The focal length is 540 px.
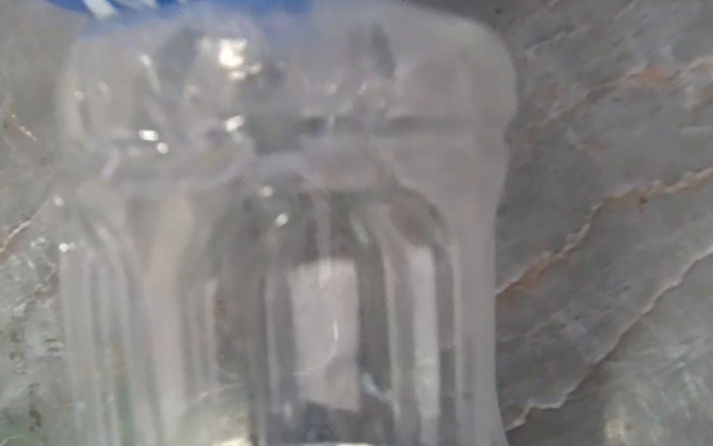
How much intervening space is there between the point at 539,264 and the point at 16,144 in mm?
116

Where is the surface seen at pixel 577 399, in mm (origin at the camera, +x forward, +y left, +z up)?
(109, -44, -33)

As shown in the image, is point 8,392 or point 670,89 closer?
point 670,89

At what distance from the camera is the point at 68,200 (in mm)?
119

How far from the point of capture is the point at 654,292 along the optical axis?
105 millimetres

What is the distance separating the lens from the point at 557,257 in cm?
10.7

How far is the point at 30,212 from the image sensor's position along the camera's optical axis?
122mm

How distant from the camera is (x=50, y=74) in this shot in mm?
117

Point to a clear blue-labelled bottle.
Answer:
(281, 287)

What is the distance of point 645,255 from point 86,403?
12.7 centimetres

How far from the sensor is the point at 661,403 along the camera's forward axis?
10.7cm

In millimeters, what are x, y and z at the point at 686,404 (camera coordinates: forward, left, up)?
(107, -64, -33)

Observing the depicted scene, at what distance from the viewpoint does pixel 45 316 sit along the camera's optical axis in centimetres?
12.5

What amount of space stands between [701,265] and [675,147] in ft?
0.069

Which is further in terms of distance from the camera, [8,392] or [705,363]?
[8,392]

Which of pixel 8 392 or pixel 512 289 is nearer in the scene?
pixel 512 289

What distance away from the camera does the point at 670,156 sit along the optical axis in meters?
0.101
